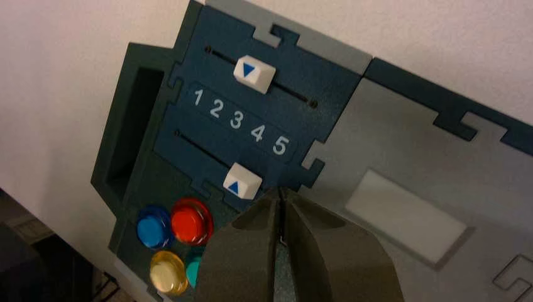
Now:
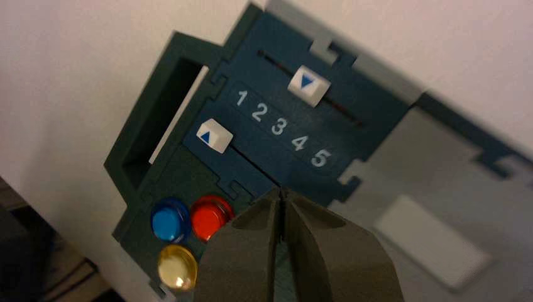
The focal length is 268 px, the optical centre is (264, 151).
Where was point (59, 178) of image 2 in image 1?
[70, 200]
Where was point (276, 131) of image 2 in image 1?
[235, 124]
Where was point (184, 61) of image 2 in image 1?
[144, 70]
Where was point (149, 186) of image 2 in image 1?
[132, 197]
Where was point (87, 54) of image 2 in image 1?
[75, 79]
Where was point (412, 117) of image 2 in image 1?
[365, 87]
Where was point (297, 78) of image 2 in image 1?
[239, 69]
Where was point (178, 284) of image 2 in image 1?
[171, 288]
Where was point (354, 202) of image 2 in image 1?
[320, 185]
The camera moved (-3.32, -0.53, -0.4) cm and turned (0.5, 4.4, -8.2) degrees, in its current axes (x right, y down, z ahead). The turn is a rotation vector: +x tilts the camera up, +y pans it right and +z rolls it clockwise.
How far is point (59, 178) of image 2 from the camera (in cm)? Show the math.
Match in image 1: (70, 200)
Lens distortion: small
With the camera's turn undone = (70, 200) rotated by (-0.5, -4.4, 8.2) degrees = (31, 174)
Disparity in x = 31 − 59 = -28 px
Pixels from centre = 31 − 264 = -233 px
Depth = (focal length × move right − pixels from centre × move ahead) / disparity = (268 × (-3.32) − (-233) × (-0.4)) / (-28) = (-889.76 − 93.2) / (-28) = -982.96 / (-28) = 35.1 cm
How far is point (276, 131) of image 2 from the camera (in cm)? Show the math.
Match in image 1: (235, 124)
Lens distortion: small
With the camera's turn undone = (235, 124) rotated by (-0.5, -4.4, 8.2) degrees = (218, 121)
Disparity in x = 218 − 276 = -58 px
Pixels from centre = 218 − 264 = -46 px
Depth = (focal length × move right − pixels from centre × move ahead) / disparity = (268 × (-3.32) − (-46) × (-0.4)) / (-58) = (-889.76 − 18.4) / (-58) = -908.16 / (-58) = 15.7 cm
